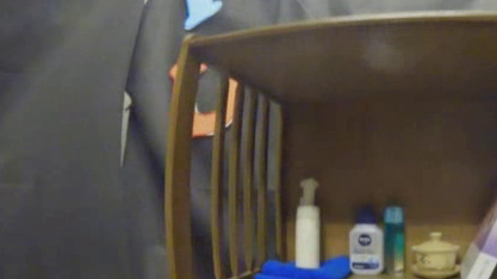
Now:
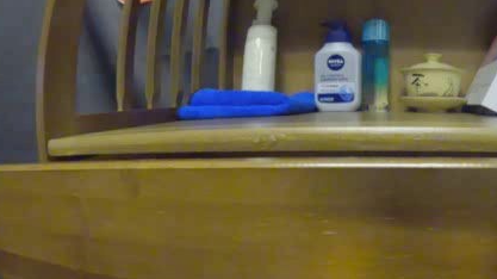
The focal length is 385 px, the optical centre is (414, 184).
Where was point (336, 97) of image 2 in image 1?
[366, 265]
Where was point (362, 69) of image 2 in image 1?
[384, 244]
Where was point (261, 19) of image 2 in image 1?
[307, 199]
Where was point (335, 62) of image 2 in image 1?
[364, 240]
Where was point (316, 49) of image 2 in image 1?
[349, 228]
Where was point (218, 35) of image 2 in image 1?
[275, 201]
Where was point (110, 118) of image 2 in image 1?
out of view
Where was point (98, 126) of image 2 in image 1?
out of view
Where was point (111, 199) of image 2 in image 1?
out of view
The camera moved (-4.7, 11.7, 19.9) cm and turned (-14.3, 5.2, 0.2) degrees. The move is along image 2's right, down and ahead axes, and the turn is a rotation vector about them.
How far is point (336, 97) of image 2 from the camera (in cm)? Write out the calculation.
In image 1: (366, 265)
Lens distortion: too large to triangulate
Depth ≈ 47.7 cm
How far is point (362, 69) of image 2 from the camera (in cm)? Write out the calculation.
In image 1: (384, 244)
Lens distortion: too large to triangulate
Depth ≈ 48.4 cm
